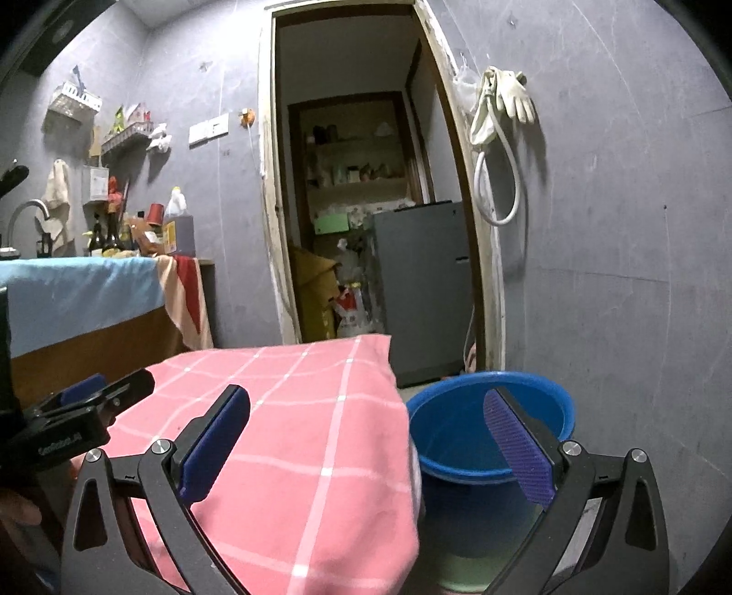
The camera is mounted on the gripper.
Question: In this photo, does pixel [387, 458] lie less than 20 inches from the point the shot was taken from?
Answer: yes

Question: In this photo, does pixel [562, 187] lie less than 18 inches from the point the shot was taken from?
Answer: no

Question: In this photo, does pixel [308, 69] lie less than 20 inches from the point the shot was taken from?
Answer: no

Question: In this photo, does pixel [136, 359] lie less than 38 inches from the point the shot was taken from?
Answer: yes

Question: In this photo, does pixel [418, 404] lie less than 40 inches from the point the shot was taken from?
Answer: yes

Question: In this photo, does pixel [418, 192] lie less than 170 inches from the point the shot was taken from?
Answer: yes

